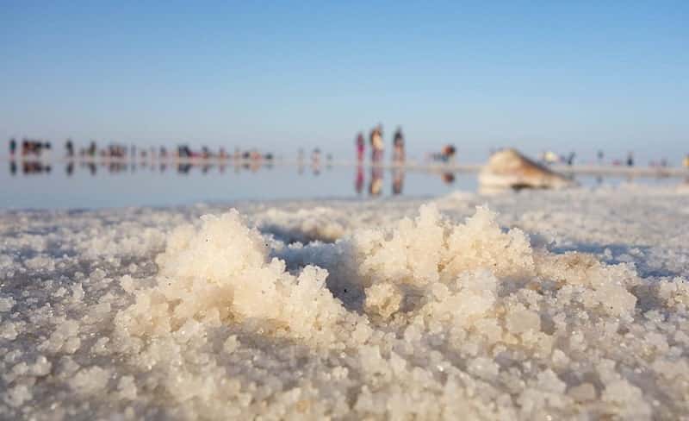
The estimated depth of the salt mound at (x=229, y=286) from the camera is 47.6 cm.
